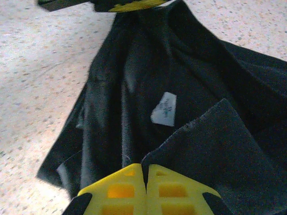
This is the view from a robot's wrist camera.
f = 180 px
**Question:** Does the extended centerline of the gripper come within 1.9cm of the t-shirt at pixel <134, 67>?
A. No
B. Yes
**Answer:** A.

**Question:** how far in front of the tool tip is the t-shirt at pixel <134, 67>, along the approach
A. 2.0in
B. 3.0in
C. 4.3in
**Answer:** C.

